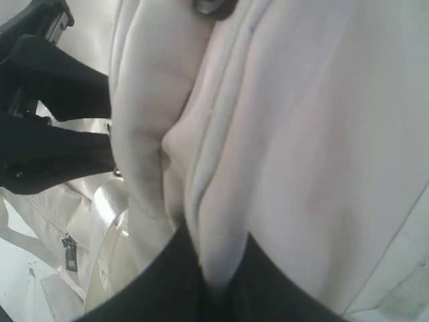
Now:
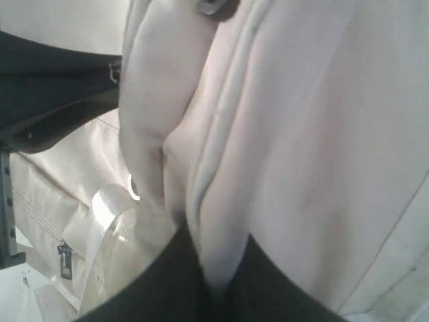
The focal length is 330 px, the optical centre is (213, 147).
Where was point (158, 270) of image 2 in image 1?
on the gripper
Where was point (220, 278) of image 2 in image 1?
on the gripper
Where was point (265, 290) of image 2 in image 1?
on the gripper
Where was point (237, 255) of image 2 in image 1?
on the gripper
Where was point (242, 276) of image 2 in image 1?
on the gripper
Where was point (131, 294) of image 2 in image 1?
on the gripper
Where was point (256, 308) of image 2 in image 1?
on the gripper
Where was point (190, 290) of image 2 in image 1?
on the gripper
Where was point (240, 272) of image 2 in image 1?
on the gripper
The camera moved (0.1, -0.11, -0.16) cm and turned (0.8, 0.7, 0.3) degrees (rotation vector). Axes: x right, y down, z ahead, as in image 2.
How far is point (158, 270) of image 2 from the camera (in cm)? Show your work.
In image 1: it moves with the camera, so can't triangulate
Depth by eye ≈ 7.7 cm
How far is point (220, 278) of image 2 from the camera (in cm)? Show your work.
In image 1: it moves with the camera, so can't triangulate
Depth by eye ≈ 8.1 cm
